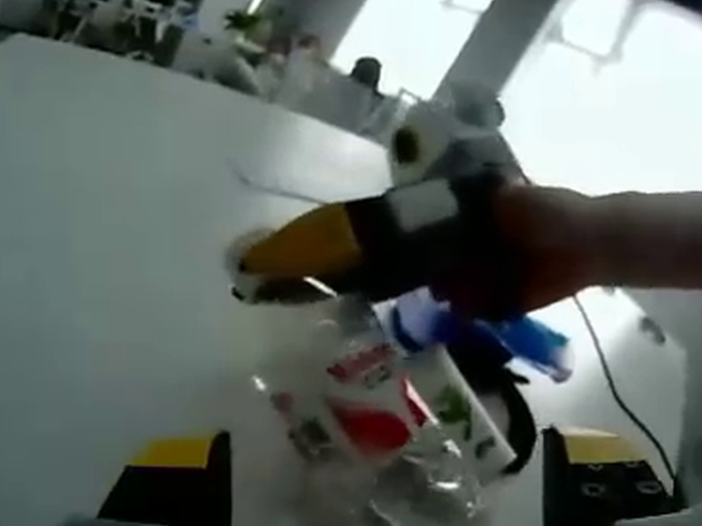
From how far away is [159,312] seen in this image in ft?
0.762

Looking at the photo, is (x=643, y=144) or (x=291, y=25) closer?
(x=643, y=144)

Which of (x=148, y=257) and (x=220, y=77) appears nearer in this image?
(x=148, y=257)

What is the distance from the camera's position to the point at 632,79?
2.036 m

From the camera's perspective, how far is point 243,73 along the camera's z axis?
7.474 feet

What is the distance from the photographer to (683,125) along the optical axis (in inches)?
70.53

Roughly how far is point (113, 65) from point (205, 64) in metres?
2.278

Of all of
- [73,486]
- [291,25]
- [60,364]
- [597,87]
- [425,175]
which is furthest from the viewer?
[291,25]

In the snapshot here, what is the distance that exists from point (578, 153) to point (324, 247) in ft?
8.994

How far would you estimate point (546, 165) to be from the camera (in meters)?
2.497

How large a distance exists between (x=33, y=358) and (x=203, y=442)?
0.427 ft

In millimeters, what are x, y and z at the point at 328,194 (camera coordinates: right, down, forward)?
(-34, -101, 591)

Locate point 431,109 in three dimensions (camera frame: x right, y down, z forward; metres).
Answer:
(0.047, -0.090, 0.224)

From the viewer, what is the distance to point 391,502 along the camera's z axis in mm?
158

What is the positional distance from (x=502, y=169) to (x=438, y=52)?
3548mm

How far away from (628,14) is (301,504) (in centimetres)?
332.3

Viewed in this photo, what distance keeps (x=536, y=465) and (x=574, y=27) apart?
10.438 feet

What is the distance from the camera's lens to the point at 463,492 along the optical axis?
16.1 centimetres

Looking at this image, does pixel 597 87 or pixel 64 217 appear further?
pixel 597 87

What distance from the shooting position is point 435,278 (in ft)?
0.718

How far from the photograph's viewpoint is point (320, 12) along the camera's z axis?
439.7cm

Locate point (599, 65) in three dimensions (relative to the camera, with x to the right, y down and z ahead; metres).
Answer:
(1.716, -1.388, 2.201)

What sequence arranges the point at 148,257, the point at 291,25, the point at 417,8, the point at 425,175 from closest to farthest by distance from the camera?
the point at 425,175 < the point at 148,257 < the point at 417,8 < the point at 291,25
